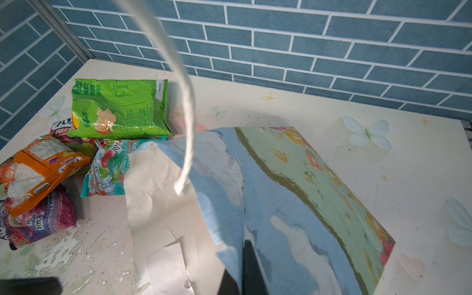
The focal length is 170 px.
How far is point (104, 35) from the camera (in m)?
0.52
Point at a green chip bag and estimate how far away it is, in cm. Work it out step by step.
Position in the image: (118, 109)
Endpoints: (120, 80), (120, 138)
Span in pixels = 138 - 80 = 58 px
True span ~ 13.3 cm
Depth = focal length * true span / span in pixels = 170 * 13.3 / 58 = 39.0 cm
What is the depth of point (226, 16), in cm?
37.7
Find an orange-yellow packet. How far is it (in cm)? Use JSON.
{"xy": [46, 162], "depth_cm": 32.1}
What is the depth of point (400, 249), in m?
0.30
